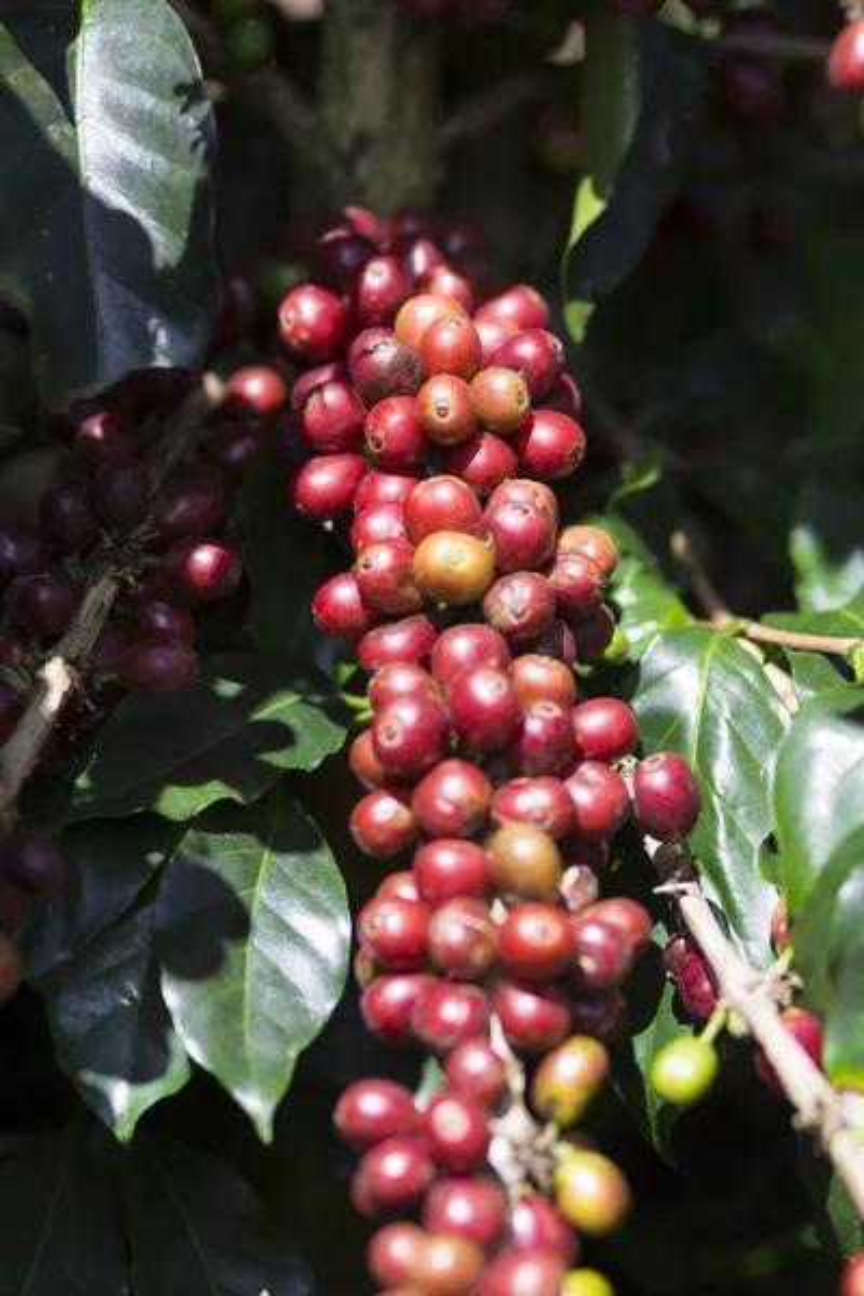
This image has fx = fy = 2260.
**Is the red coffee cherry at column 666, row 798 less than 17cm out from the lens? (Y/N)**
N

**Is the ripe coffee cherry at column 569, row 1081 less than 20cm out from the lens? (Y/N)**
N

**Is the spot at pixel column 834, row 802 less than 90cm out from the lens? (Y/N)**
Y

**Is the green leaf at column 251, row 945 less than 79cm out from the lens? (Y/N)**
Y

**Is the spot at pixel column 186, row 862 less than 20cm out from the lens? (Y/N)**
N

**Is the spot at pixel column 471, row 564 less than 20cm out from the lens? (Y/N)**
N

